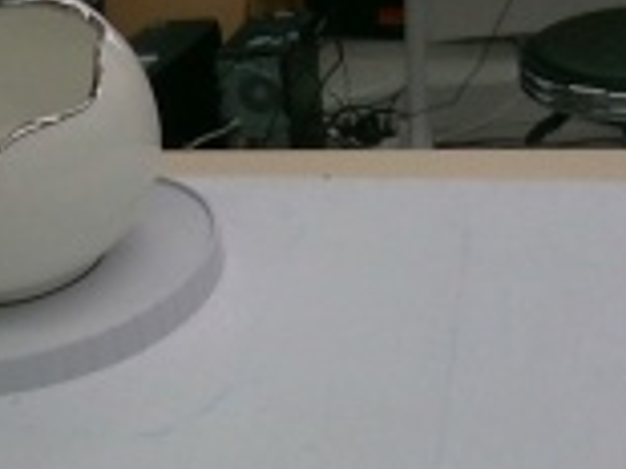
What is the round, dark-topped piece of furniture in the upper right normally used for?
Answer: Sitting on
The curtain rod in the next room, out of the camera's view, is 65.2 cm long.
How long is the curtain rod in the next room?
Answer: The curtain rod is 65.2 cm long.
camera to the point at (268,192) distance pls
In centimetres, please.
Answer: It's about 44 cm away.
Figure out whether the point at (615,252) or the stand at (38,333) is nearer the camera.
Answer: Closer: the stand at (38,333)
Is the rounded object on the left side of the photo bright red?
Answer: No, it's white.
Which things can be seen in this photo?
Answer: White rounded vessel, round disc, table, stool, cables, dark boxy equipment
